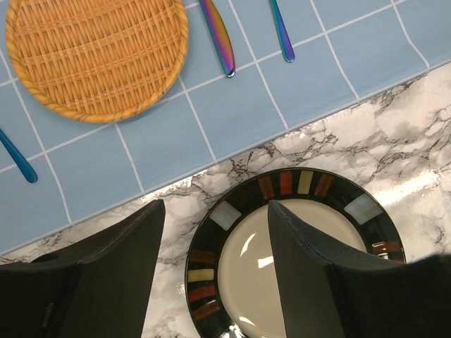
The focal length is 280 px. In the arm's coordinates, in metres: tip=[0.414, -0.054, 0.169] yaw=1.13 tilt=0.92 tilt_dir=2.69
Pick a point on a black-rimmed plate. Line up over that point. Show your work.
Black-rimmed plate: at (232, 292)
Spot straight below the gripper: (219, 196)
Error right in the picture ≈ 0.014 m
Error up in the picture ≈ -0.101 m
Picture right, in the arm's axes = (cos(yaw), sin(yaw)) = (cos(1.13), sin(1.13)) = (0.427, 0.904)
Picture up, in the arm's axes = (-sin(yaw), cos(yaw)) = (-0.904, 0.427)
Move = error right · picture right + error up · picture up = 0.014 · (0.427, 0.904) + (-0.101) · (-0.904, 0.427) = (0.097, -0.030) m
New position = tip + move = (0.414, -0.054) + (0.097, -0.030) = (0.511, -0.084) m
Distance to move = √(0.097² + (-0.030)²) = 0.102 m
Lined up before the move (within 0.02 m)? 0.102 ≥ 0.02, so no
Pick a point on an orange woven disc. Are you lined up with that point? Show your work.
Orange woven disc: at (97, 60)
Spot straight below the gripper: (219, 196)
Error right in the picture ≈ -0.126 m
Error up in the picture ≈ 0.141 m
Picture right, in the arm's axes = (cos(yaw), sin(yaw)) = (cos(1.13), sin(1.13)) = (0.427, 0.904)
Picture up, in the arm's axes = (-sin(yaw), cos(yaw)) = (-0.904, 0.427)
Move = error right · picture right + error up · picture up = -0.126 · (0.427, 0.904) + 0.141 · (-0.904, 0.427) = (-0.181, -0.054) m
New position = tip + move = (0.414, -0.054) + (-0.181, -0.054) = (0.233, -0.108) m
Distance to move = √((-0.181)² + (-0.054)²) = 0.189 m
Lined up (within 0.02 m)? 0.189 ≥ 0.02, so no
